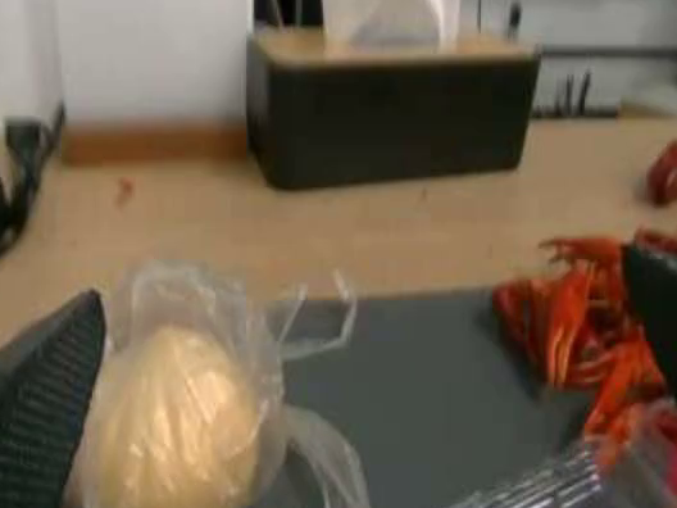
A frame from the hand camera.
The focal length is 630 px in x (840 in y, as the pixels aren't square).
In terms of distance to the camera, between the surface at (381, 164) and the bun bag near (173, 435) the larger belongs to the surface at (381, 164).
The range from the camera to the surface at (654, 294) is 0.114 metres.
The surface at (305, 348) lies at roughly 0.340 metres from the camera.
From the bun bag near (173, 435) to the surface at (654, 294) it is 0.168 metres.
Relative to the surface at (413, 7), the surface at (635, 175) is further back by 0.089 metres.
